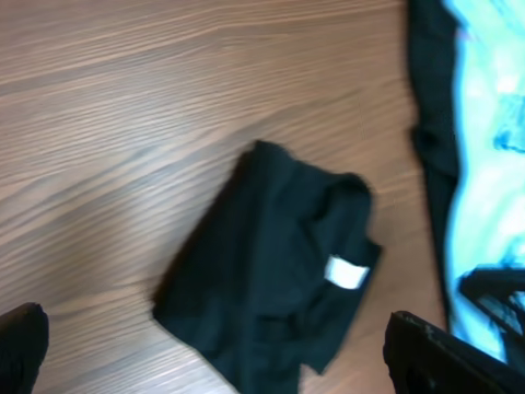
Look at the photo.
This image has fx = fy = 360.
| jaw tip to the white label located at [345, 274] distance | 28.7 cm |
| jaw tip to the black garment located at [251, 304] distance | 21.0 cm |
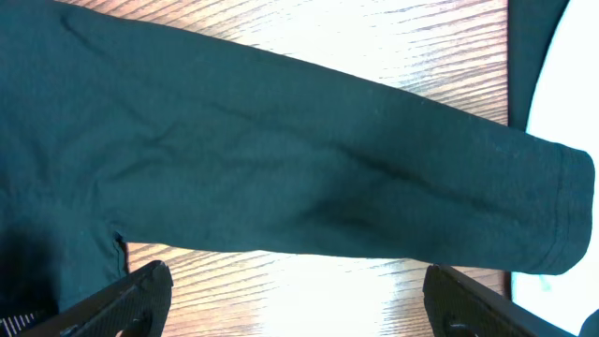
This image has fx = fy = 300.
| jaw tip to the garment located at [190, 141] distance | 23.0 cm |
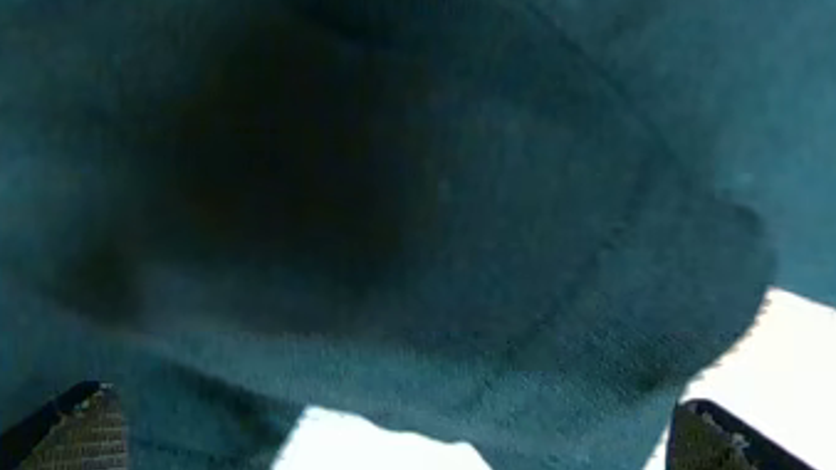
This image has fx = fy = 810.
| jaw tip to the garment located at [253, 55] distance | 6.6 cm |
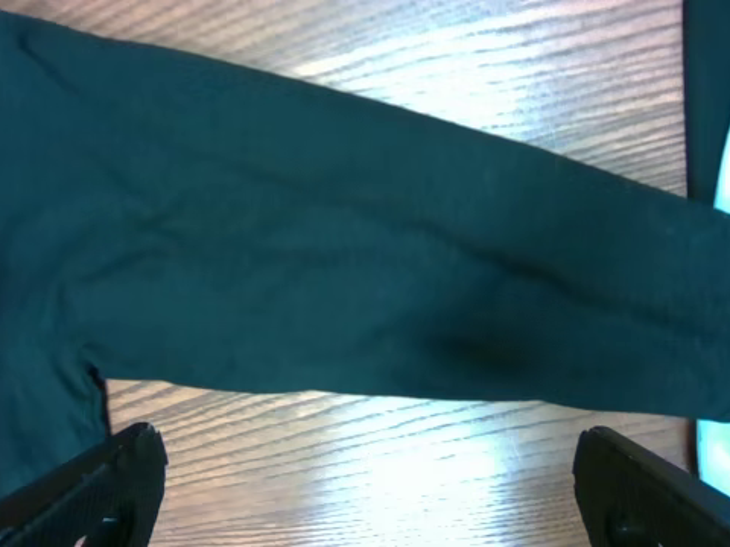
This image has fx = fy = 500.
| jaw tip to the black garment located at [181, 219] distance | 25.9 cm |
